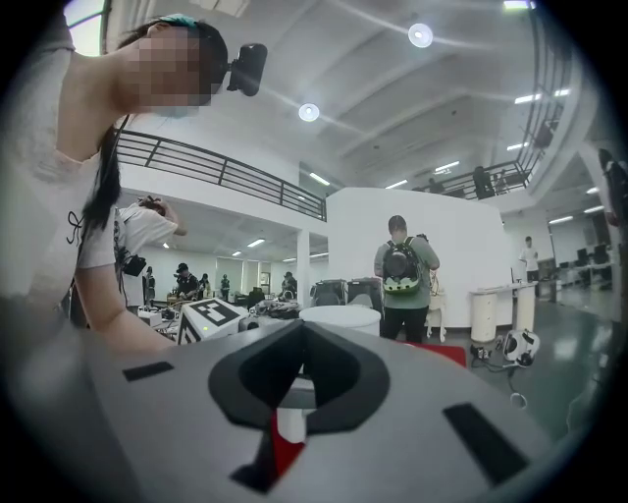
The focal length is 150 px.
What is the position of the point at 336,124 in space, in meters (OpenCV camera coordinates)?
(0.598, -3.258, 3.129)

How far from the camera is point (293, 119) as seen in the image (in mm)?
2956

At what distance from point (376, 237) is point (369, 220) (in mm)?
394

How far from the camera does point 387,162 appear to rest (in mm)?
4174

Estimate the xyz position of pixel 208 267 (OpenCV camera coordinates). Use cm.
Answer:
(-354.4, 58.1, 442.8)

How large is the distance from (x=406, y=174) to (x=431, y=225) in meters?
3.783

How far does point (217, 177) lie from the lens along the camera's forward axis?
2.331 metres

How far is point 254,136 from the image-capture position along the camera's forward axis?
293.7 centimetres

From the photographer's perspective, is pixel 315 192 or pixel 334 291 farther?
pixel 315 192

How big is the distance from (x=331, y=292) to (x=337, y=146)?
3957mm

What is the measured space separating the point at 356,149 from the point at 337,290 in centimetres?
402.6

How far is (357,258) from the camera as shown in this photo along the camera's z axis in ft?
9.825

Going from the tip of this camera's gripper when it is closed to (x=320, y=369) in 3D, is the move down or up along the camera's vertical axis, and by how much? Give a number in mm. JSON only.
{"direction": "down", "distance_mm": 28}

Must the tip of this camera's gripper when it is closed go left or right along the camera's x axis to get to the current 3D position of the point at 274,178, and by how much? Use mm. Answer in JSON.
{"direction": "left", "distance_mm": 869}

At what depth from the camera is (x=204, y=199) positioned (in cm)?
207.6

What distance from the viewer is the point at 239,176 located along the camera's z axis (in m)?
2.634

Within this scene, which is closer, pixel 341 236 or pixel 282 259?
pixel 341 236

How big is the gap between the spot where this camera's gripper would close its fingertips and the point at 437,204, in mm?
2837

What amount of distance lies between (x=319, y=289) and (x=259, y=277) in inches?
119.67

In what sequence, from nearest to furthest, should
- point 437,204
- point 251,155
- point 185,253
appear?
point 437,204
point 251,155
point 185,253

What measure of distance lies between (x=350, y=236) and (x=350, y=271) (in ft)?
2.521

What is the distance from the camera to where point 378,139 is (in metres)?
3.479

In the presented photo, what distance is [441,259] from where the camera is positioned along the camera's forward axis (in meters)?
1.829

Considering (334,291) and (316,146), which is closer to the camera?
(334,291)

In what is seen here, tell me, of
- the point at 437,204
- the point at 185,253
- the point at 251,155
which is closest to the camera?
the point at 437,204

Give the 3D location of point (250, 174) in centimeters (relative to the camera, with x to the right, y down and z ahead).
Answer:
(-126.7, -155.5, 270.8)

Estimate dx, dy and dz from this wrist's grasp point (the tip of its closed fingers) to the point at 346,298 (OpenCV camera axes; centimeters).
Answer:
(62.7, 81.6, 250.0)
